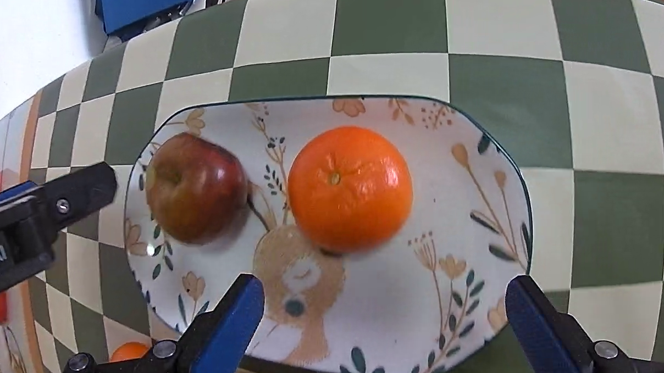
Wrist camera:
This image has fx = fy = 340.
<question>If the elongated floral plate at x=402, y=310 and the brownish-red apple were each laid flat in a case, which would need the longer case, the elongated floral plate at x=402, y=310 or the brownish-red apple?
A. the elongated floral plate
B. the brownish-red apple</question>
<answer>A</answer>
<question>With left and right reversed by mistake, which of the orange at x=350, y=188 or the brownish-red apple would be picked as 'the one on the left'?
A. the orange
B. the brownish-red apple</question>
<answer>A</answer>
<question>After setting the jaws for the brownish-red apple and then reaching for the elongated floral plate at x=402, y=310, is the jaw gap too wide or too narrow?
A. too wide
B. too narrow</question>
<answer>B</answer>
<question>If a laser pointer held at the orange at x=350, y=188 put its dot on the brownish-red apple, in which direction across the image was it shining, left or right?
A. left
B. right</question>
<answer>A</answer>
